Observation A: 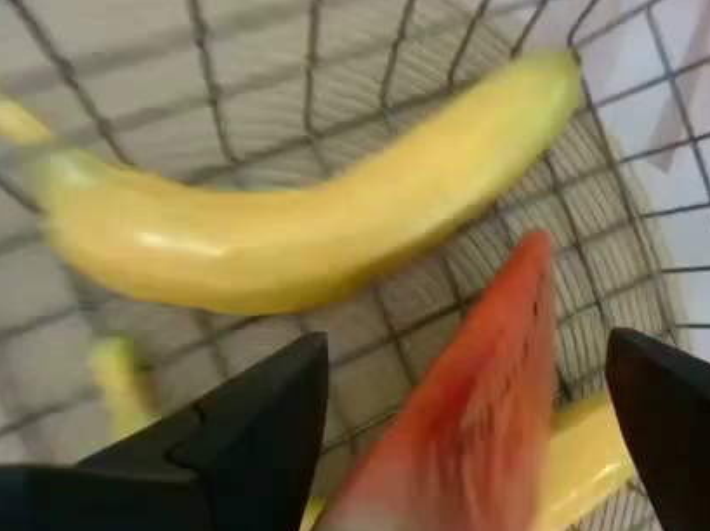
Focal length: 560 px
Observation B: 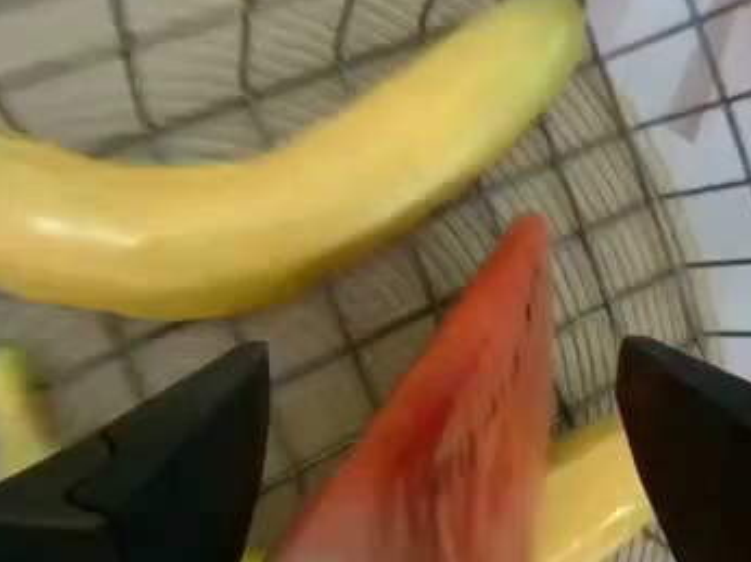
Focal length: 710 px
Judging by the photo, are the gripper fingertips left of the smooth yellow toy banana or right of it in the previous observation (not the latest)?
right
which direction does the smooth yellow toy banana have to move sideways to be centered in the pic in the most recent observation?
right
